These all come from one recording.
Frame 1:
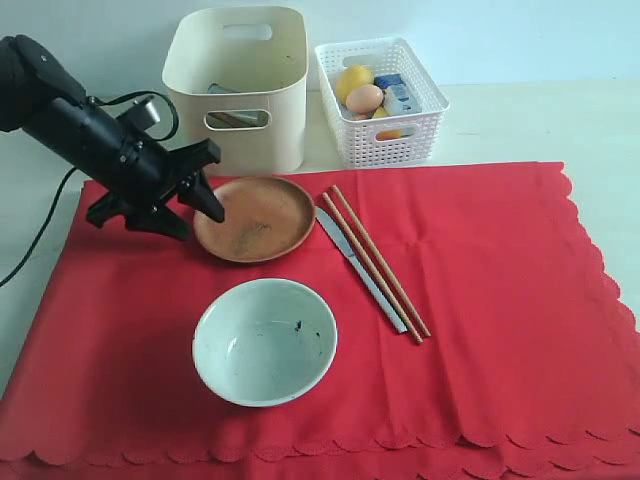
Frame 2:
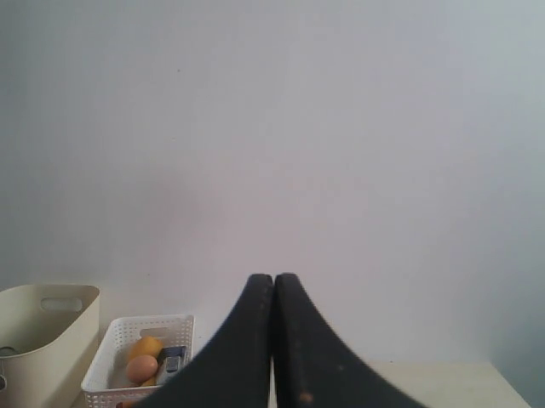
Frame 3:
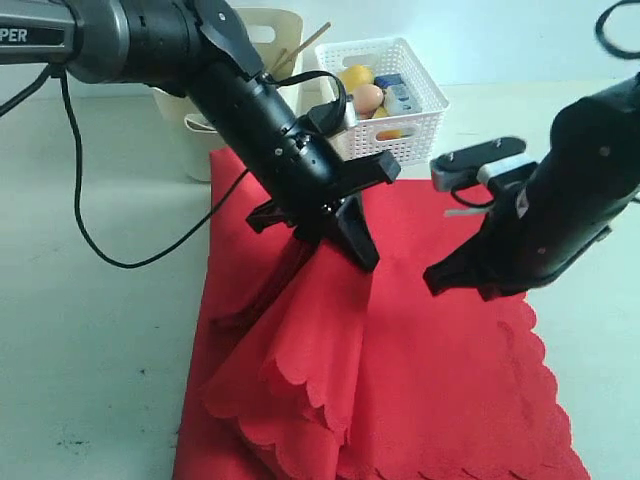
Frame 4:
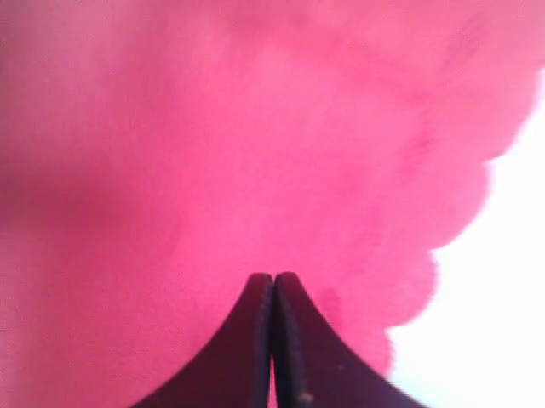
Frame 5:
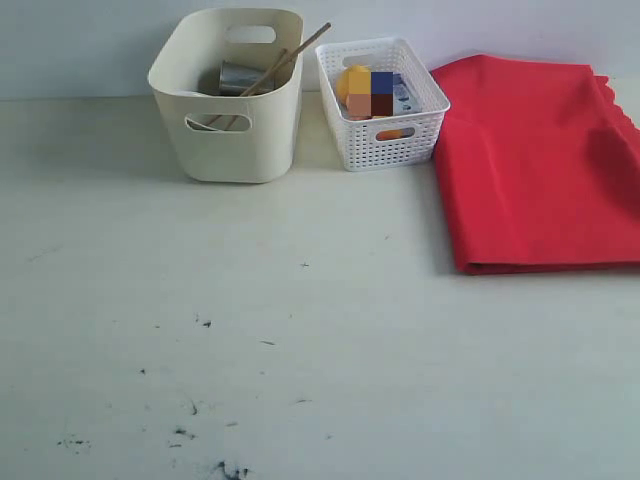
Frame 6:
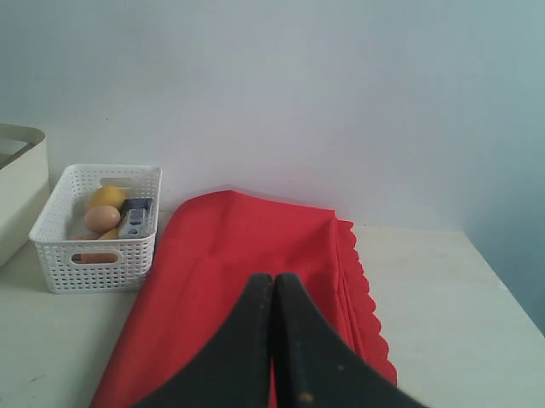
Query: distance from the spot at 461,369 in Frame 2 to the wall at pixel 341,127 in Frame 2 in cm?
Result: ~49.4 centimeters
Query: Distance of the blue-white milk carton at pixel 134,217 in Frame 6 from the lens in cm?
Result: ~63.3 centimeters
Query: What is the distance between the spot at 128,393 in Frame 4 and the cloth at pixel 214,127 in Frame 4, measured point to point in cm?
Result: ~11.3 centimeters
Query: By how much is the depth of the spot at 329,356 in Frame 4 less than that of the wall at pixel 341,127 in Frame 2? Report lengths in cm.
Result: 63.5 centimeters
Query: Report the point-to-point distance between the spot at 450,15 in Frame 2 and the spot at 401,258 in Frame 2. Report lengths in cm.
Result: ~41.2 centimeters
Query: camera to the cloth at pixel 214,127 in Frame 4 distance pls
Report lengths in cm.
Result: ~16.2 centimeters
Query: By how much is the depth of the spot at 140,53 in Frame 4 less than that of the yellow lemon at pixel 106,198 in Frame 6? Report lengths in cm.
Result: 50.3 centimeters
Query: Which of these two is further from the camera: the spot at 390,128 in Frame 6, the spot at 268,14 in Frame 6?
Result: the spot at 390,128 in Frame 6
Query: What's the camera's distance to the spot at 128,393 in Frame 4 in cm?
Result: ~17.2 centimeters
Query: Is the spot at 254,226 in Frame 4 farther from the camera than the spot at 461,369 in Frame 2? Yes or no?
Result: no
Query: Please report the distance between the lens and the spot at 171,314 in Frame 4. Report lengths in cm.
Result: ~17.1 centimeters
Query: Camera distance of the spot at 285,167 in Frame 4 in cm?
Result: ~16.5 centimeters
